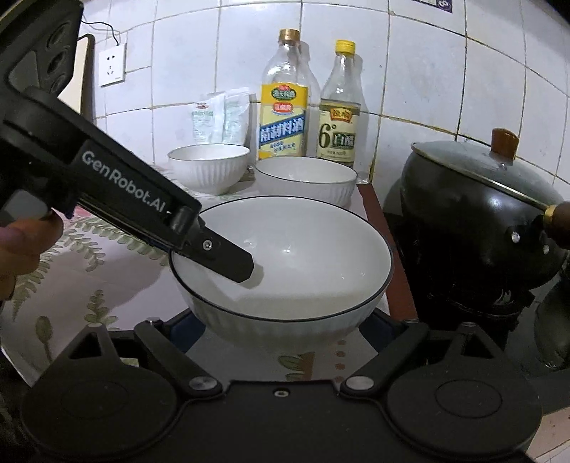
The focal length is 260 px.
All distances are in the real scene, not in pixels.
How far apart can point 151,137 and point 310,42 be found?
379 millimetres

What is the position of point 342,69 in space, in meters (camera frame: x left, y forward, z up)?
(-0.097, 0.343, 0.280)

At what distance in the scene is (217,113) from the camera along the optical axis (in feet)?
1.382

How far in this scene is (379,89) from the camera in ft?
1.238

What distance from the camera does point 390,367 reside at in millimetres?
63

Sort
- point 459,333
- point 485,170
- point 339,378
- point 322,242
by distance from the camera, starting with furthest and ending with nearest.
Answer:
point 485,170
point 322,242
point 339,378
point 459,333

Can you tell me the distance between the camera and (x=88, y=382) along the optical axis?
48 mm

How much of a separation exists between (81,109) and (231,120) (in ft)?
1.341

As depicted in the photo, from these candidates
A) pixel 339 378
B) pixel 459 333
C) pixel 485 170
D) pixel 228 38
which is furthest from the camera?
pixel 228 38

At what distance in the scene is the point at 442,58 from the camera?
31.3 cm

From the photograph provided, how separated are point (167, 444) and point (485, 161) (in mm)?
338

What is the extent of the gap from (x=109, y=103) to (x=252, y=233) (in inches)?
23.06

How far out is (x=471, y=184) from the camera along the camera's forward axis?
0.192m

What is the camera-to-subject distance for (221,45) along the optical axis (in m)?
0.379

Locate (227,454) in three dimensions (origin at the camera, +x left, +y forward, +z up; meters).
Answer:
(0.010, 0.037, -0.038)

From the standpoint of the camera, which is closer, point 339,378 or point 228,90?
point 339,378

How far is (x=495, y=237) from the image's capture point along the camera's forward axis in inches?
7.17

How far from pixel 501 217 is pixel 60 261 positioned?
0.426 meters

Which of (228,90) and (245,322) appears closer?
(245,322)

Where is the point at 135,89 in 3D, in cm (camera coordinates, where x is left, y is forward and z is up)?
(32.0, 44.3, 34.7)

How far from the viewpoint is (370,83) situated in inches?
14.78

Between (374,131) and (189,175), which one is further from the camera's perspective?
(374,131)

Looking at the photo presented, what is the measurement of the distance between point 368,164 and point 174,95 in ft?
1.342
